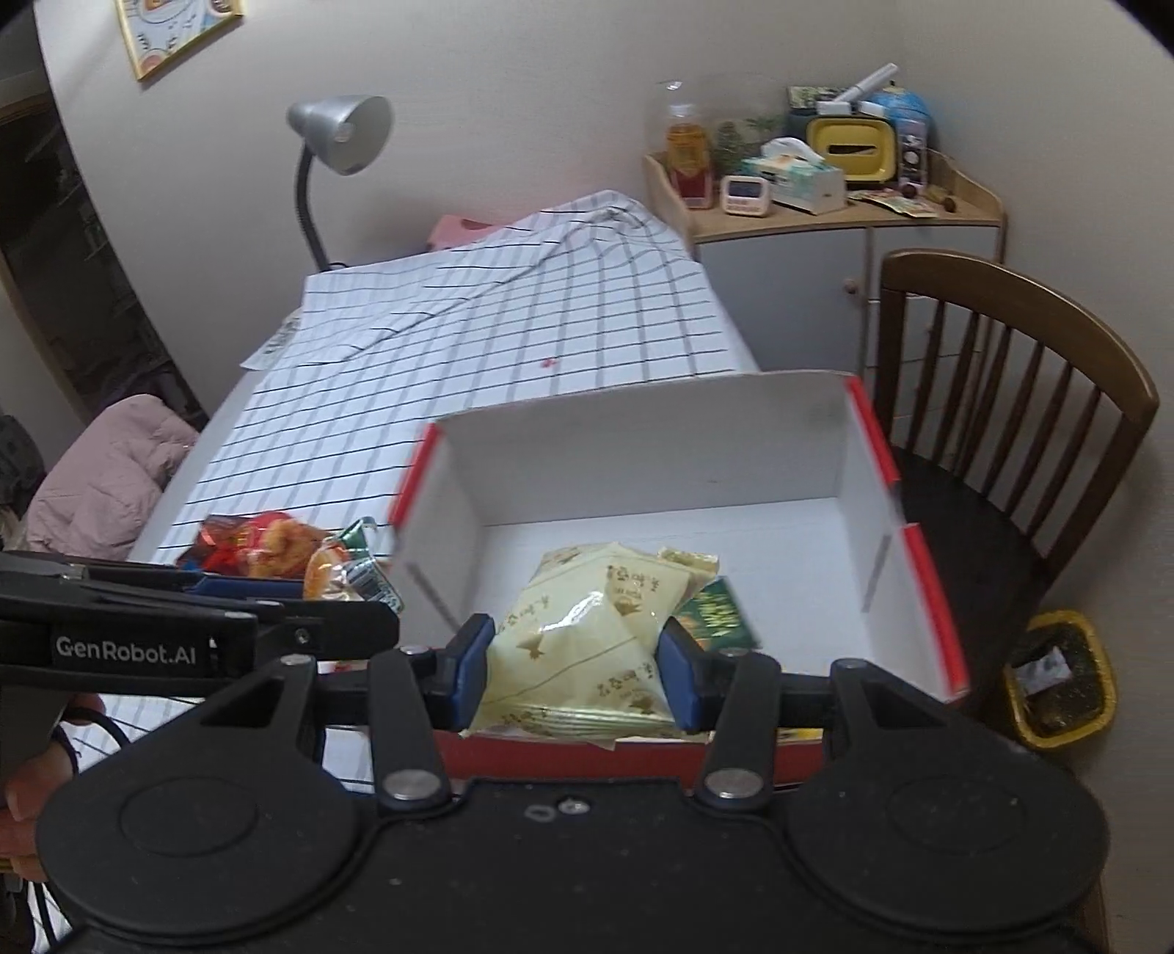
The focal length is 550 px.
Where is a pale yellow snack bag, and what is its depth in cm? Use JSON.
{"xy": [572, 667], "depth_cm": 12.4}
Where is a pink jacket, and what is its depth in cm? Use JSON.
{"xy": [144, 459], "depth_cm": 97.1}
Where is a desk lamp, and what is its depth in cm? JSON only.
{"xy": [344, 133], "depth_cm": 62.8}
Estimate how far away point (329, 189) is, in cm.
93.2
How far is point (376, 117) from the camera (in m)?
0.66
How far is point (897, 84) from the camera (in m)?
0.73
